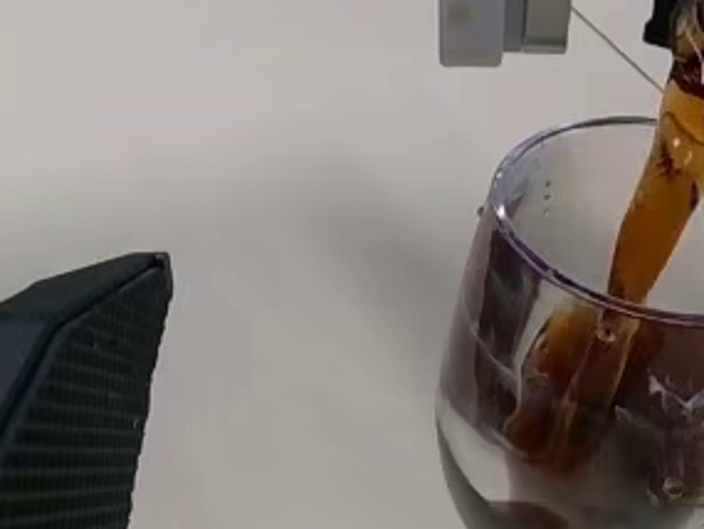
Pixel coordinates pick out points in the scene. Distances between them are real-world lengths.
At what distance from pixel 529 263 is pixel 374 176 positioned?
0.30 m

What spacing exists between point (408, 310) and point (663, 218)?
214mm

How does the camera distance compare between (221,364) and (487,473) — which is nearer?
(487,473)

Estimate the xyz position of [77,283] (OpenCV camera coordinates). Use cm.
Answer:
(-2.5, 0.2, 9.0)

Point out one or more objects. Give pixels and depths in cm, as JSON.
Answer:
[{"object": "drink", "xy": [606, 438], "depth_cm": 16.0}]

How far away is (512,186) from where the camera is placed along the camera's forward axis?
0.17 m

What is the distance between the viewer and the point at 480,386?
6.90 inches

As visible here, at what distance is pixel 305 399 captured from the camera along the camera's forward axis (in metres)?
0.34

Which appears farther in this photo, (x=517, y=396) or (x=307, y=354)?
(x=307, y=354)

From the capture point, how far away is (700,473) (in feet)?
0.52

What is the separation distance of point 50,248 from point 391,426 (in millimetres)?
169

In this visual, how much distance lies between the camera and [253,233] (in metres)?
0.42

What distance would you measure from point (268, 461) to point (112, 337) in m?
0.24

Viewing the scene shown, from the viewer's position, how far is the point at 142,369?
96 millimetres

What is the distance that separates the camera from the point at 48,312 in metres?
0.08

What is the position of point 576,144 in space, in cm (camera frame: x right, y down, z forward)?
(4.2, -2.2, 17.8)

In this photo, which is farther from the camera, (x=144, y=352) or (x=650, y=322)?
(x=650, y=322)

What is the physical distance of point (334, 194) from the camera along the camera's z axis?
1.453ft
